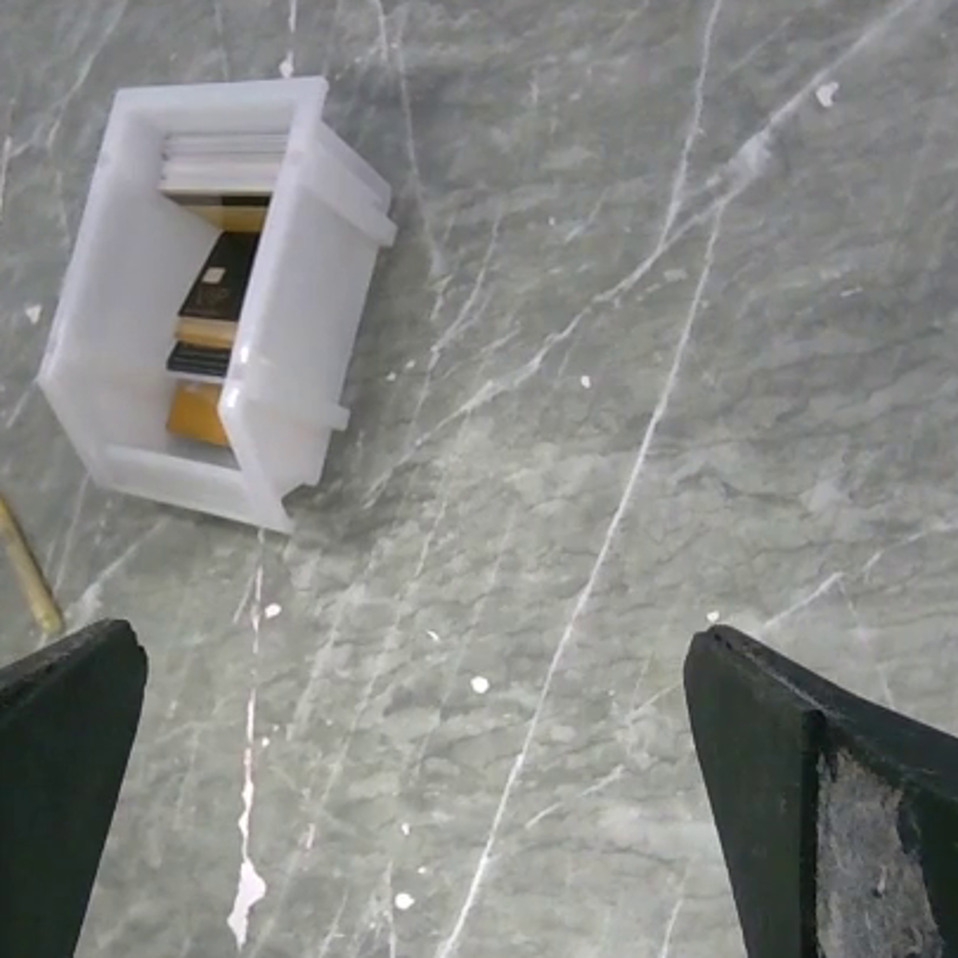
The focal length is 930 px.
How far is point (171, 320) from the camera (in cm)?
46.5
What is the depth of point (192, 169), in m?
0.426
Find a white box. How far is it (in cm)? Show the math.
Pixel: (107, 384)
Opposite edges: (165, 503), (274, 81)
Size in pixels = √((274 - 165)² + (503 - 81)²) = 436 px
True size ≈ 18.9 cm
Depth = focal length × true size / size in pixels = 930 × 18.9 / 436 = 40.3 cm
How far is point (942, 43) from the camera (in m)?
0.338
